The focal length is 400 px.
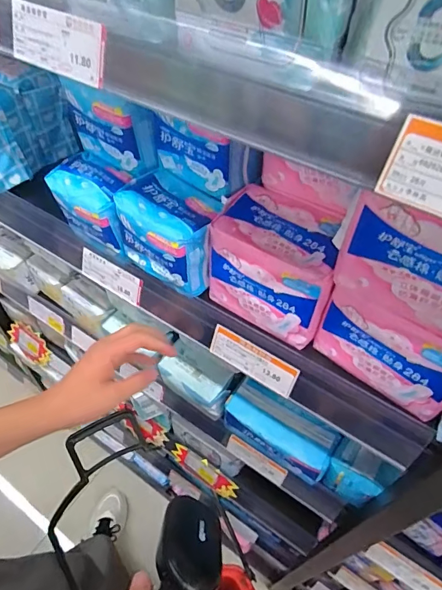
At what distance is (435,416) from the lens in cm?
35.9

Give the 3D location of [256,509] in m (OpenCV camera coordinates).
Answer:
(0.074, 0.439, 0.812)

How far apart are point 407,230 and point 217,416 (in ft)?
1.416

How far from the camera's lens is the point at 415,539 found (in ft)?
1.725

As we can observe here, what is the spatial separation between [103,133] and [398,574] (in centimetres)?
67.2

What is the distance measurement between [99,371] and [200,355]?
200 millimetres

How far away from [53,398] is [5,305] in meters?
0.701

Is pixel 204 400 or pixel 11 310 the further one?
pixel 11 310

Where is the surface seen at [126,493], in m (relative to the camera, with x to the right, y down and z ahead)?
(-0.329, 0.686, 1.370)

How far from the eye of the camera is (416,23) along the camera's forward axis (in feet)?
0.578

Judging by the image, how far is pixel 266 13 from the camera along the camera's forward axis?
0.667ft

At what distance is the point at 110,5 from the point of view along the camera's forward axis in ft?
0.830

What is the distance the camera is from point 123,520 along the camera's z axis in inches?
51.26

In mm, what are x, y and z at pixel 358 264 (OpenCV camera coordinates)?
(102, -23, 296)

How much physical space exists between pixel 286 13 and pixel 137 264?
0.976 ft

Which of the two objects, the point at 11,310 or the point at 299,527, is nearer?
the point at 299,527

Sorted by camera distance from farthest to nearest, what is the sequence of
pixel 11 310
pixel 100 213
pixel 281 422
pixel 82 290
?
pixel 11 310, pixel 82 290, pixel 281 422, pixel 100 213

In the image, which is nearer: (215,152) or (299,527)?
(215,152)

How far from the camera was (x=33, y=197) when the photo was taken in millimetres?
540

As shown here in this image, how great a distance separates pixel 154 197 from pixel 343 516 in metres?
0.489

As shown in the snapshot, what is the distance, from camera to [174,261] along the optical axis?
1.282 ft

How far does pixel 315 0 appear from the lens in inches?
7.39

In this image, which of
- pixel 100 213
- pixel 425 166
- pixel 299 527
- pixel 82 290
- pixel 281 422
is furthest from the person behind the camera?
pixel 299 527
